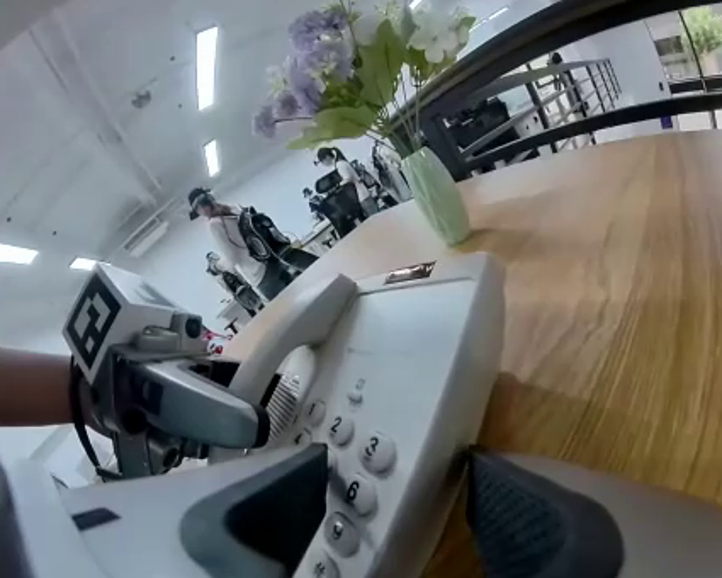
For the surface at [332, 218] versus the surface at [456, 524], the deeper object is the surface at [332, 218].
For the telephone near [388, 390] versus the surface at [194, 266], the deeper object is the surface at [194, 266].
For the surface at [603, 429] versus the surface at [216, 158], the deeper object is the surface at [216, 158].
The surface at [294, 476] has a depth from the camera of 68 millimetres.
The surface at [422, 514] sits 68 millimetres from the camera.
The 3D distance between the telephone near [388, 390] and the surface at [194, 266] comes to 5664 millimetres.
